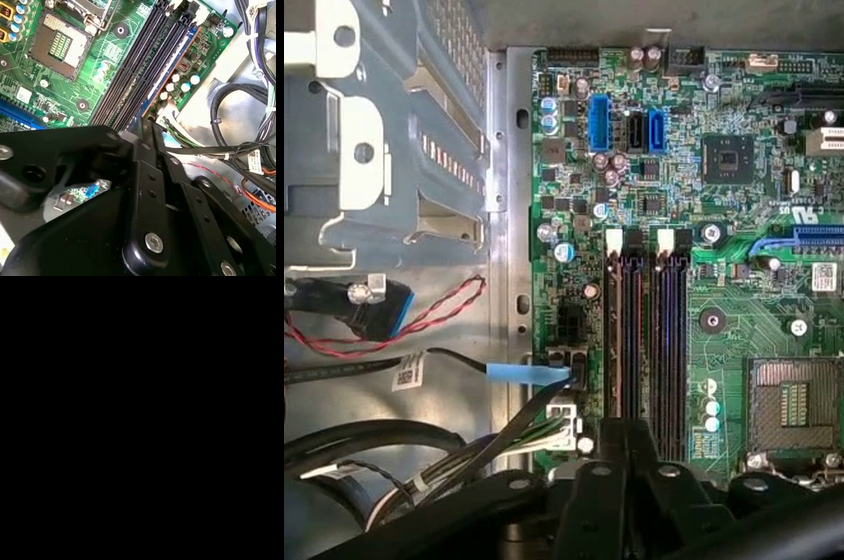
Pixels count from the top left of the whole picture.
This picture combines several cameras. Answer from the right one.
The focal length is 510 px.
How far do you reckon the processor socket at (795, 410) is from the metal drive cage at (372, 124)? (Unit: cm) A rough figure will do. Answer: 22
Can you tell how far the processor socket at (795, 410) is from the camera? (Unit: cm) A rough figure will do. Answer: 22
Guess how far the metal drive cage at (372, 124) is from the lens. (Unit: cm) A rough figure will do. Answer: 8
Say which is more distant from the camera: point (755, 429) or point (706, 495). Answer: point (755, 429)
